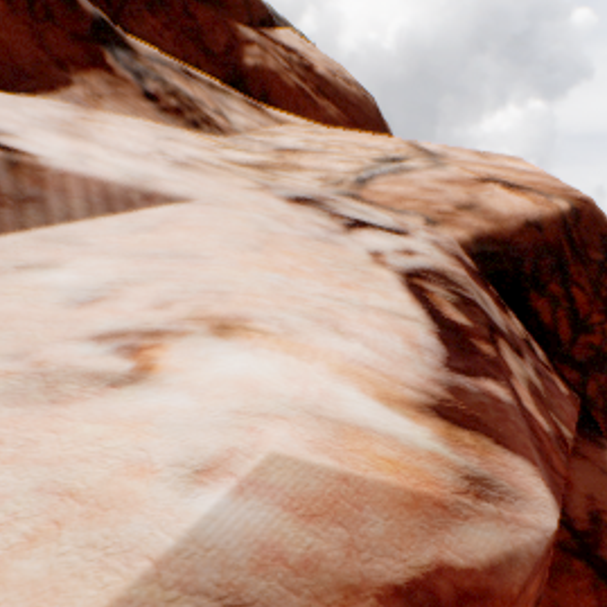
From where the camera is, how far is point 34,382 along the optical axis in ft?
11.4

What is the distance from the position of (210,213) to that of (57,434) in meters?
3.46

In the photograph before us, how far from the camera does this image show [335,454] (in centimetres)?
288

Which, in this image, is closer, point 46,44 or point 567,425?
point 567,425

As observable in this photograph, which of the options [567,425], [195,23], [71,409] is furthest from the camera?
[195,23]

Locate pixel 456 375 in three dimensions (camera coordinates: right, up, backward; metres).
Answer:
(0.90, -0.43, -4.12)

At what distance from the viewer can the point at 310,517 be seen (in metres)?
2.59

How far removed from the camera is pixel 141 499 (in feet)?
8.38

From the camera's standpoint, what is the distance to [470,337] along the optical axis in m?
4.84

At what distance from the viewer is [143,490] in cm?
260

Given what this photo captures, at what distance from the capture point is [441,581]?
8.35 feet

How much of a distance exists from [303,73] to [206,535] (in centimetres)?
2128

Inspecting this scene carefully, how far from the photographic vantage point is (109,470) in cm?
272

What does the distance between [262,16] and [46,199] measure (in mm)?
20066

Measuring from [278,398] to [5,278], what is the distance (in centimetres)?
257

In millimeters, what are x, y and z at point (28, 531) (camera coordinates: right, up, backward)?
(-934, -788, -2450)

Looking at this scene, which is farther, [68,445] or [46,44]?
[46,44]

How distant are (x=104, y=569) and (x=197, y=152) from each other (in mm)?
6757

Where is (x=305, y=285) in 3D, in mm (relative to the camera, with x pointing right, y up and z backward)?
(32, 86, -4890)

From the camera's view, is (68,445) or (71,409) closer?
(68,445)

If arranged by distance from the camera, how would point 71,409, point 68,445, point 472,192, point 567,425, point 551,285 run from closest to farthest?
point 68,445
point 71,409
point 567,425
point 551,285
point 472,192

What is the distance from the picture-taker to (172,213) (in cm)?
629

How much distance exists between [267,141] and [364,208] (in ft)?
9.23
